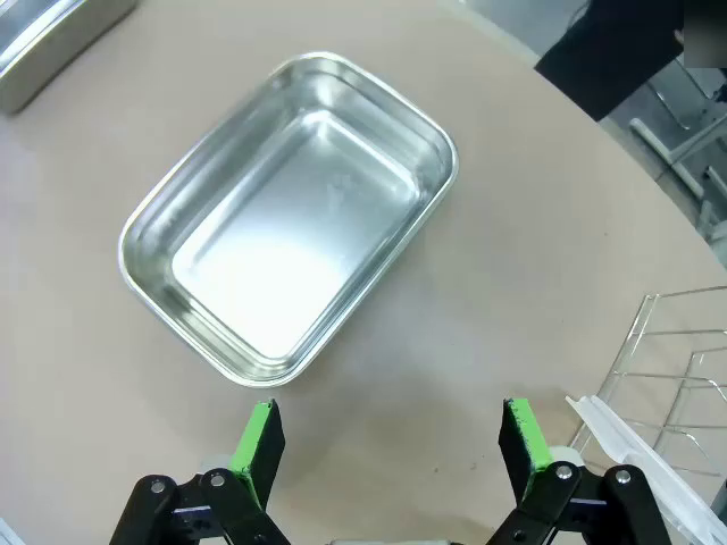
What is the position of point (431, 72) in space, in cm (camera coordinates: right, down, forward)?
(5.5, -17.2, 29.8)

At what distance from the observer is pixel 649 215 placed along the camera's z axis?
30.2 centimetres

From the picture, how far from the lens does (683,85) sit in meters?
1.47

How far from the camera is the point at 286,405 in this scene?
248 mm

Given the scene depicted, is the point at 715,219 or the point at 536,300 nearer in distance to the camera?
the point at 536,300

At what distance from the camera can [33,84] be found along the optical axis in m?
0.25

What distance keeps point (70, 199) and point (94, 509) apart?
0.23 m

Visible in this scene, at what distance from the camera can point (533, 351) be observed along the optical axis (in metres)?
0.27

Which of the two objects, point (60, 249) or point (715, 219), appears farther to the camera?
point (715, 219)

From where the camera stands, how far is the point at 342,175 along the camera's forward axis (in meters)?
0.28

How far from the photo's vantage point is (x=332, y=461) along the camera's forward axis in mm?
245

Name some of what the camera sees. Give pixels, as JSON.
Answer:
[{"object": "wire rack", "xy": [683, 352]}]

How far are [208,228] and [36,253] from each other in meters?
0.15

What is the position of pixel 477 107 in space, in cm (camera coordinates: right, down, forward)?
(9.1, -14.1, 29.7)

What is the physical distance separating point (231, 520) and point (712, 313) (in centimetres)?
42.9

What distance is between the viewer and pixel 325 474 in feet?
0.80

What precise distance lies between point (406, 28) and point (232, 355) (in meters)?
0.29

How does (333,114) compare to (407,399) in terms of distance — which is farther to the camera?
(333,114)
